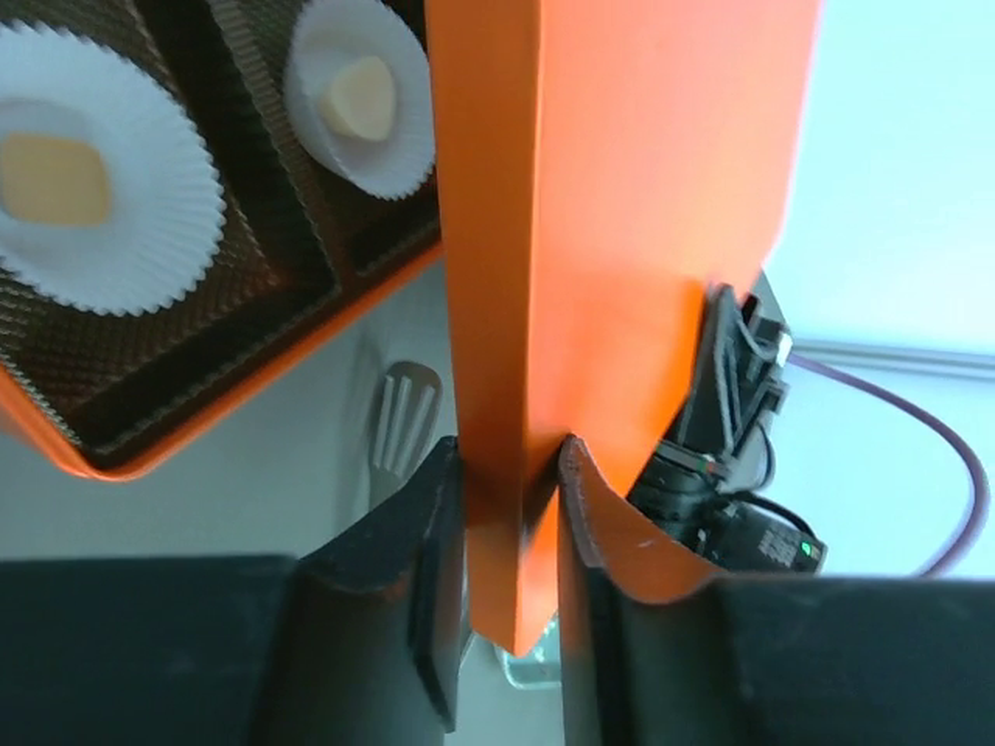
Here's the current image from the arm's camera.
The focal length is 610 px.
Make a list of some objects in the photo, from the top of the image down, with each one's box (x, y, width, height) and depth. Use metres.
1. white paper cup: [285, 0, 150, 199]; 0.230 m
2. white paper cup: [0, 25, 224, 290]; 0.190 m
3. yellow food piece: [319, 56, 77, 85]; 0.250 m
4. yellow food piece: [0, 132, 112, 95]; 0.172 m

